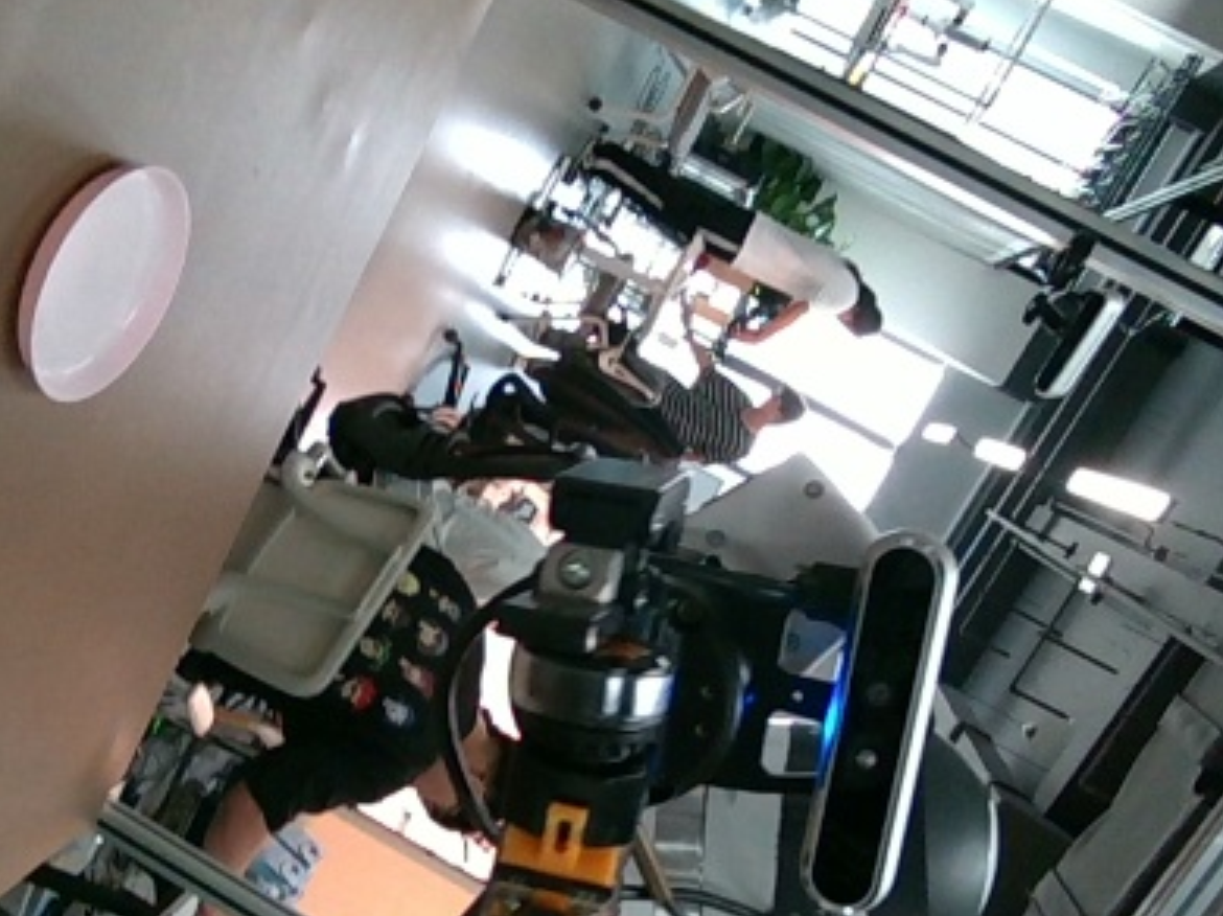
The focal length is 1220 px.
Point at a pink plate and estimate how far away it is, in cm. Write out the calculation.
Pixel: (105, 280)
Edges: (44, 394), (157, 167)
Size in pixels = sqrt((157 - 44)^2 + (394 - 167)^2) = 254 px
Physical size ≈ 18.5 cm
Distance from the camera = focal length * physical size / size in pixels = 1220 * 18.5 / 254 = 88.9 cm
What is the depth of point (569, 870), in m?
0.40
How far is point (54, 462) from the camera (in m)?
0.99
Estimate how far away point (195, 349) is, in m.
1.13
